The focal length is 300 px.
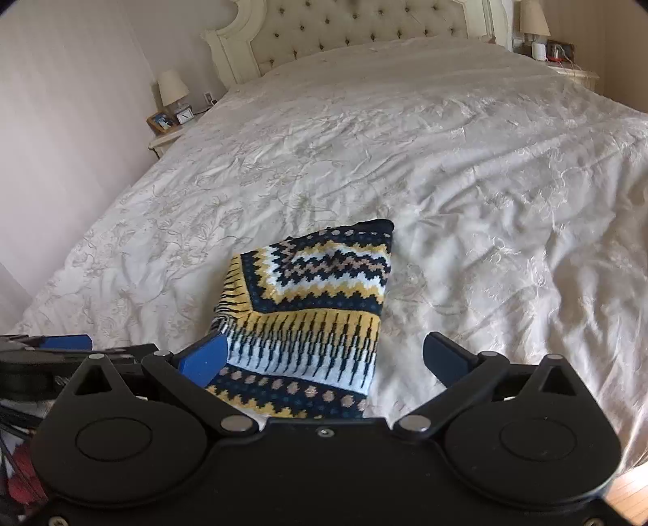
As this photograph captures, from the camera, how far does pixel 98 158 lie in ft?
4.117

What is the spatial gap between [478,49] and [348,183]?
3.976 feet

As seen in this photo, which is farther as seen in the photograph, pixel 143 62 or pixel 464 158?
pixel 143 62

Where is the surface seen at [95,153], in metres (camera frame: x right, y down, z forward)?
(-1.316, -0.658, 1.228)

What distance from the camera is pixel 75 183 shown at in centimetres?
111.6

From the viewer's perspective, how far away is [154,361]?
0.079 meters

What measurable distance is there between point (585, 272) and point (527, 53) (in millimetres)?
1768

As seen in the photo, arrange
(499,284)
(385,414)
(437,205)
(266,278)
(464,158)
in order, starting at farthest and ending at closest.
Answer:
(464,158) → (437,205) → (266,278) → (499,284) → (385,414)

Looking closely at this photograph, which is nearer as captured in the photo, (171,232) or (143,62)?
(171,232)

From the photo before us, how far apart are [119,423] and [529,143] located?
70.4 centimetres

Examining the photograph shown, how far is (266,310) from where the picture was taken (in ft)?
1.200

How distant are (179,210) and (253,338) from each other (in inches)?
18.79

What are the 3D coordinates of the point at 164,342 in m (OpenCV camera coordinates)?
(-0.244, 0.108, 0.391)

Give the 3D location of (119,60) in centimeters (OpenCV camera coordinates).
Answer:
(-134.8, -135.2, 122.9)

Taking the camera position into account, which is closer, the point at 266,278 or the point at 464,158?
the point at 266,278

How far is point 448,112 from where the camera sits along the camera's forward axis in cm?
67.6

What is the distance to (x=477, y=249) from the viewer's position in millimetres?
369

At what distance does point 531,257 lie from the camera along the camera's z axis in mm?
334

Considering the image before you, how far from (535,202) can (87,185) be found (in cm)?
185.9

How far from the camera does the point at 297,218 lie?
51.3cm

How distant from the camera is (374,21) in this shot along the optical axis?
4.029ft

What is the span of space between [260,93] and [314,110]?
22.79 inches

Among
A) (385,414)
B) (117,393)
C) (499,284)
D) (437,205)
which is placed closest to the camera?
(117,393)
